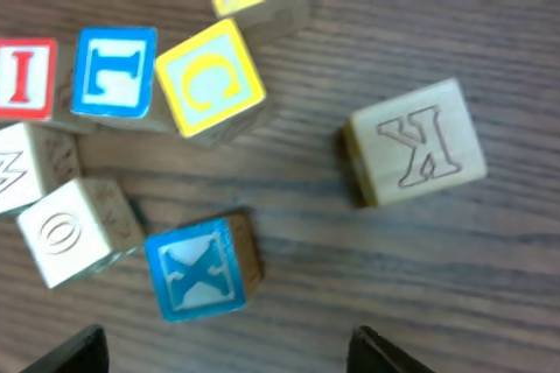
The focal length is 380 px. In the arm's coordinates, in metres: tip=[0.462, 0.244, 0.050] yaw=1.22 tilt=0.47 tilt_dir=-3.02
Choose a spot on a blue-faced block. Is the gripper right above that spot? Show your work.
Blue-faced block: pixel (207, 274)
Where the gripper would land: (257, 294)
Offset right in the picture: about -0.011 m
Offset up in the picture: about 0.014 m
Picture right, in the arm's axes = (cos(yaw), sin(yaw)) = (cos(1.22), sin(1.22)) = (0.344, 0.939)
Picture up, in the arm's axes = (-sin(yaw), cos(yaw)) = (-0.939, 0.344)
Move = offset right * picture right + offset up * picture up = -0.011 * (0.344, 0.939) + 0.014 * (-0.939, 0.344) = (-0.017, -0.006) m
Target = tip + move = (0.462, 0.244) + (-0.017, -0.006) = (0.445, 0.238) m
Distance to move = sqrt((-0.017)^2 + (-0.006)^2) = 0.018 m
Lined up (within 0.02 m)? 0.018 < 0.02, so yes
